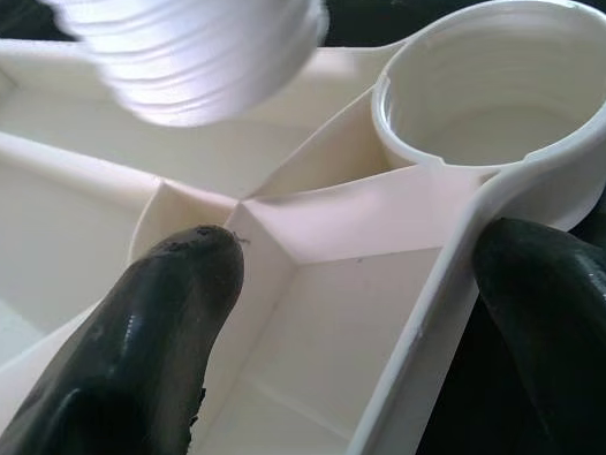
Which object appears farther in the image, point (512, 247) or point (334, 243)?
point (334, 243)

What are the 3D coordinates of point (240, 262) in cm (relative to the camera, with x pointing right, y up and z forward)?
(-1.3, -0.7, 10.1)

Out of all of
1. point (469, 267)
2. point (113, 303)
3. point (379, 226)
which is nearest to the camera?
point (113, 303)

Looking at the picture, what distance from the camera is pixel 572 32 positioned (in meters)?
0.106

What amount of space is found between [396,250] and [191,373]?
7.3 centimetres

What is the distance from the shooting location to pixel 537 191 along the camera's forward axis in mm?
89

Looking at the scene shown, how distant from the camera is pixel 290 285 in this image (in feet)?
0.491

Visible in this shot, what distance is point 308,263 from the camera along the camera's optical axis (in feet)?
0.492

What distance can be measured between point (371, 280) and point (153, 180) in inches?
3.15

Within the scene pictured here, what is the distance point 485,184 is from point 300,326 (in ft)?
0.247

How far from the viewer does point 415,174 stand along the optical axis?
0.100 meters

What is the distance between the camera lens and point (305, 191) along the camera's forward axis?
131mm

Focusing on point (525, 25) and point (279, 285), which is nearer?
point (525, 25)

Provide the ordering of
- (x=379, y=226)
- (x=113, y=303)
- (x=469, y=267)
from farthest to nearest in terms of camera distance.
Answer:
(x=379, y=226) > (x=469, y=267) > (x=113, y=303)

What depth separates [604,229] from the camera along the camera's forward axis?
112 millimetres

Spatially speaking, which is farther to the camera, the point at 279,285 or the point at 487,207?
the point at 279,285

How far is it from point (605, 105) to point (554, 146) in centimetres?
1.7

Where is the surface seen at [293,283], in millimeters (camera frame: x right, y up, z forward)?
(-3, -18, 150)

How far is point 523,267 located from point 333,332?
67 mm

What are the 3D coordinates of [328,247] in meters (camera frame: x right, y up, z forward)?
(0.008, -0.006, 0.141)

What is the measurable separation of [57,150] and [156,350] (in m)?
0.169

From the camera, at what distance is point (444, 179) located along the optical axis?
0.096m

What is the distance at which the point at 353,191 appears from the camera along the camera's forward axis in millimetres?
115
